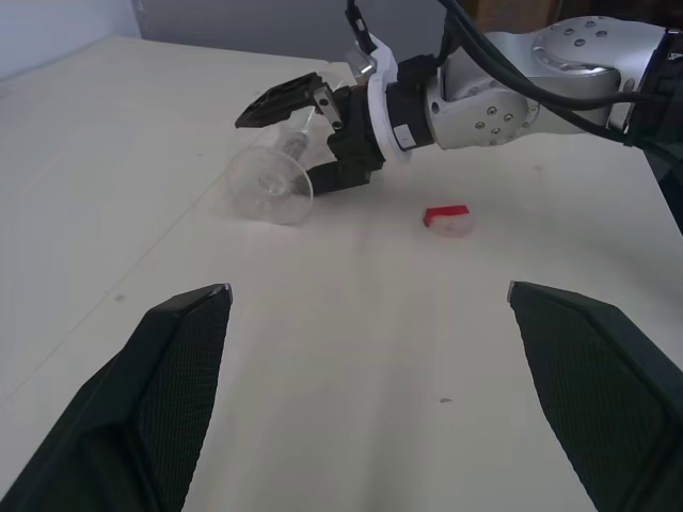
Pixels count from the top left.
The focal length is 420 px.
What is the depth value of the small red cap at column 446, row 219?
0.344 meters

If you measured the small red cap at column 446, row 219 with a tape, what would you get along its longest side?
0.043 meters

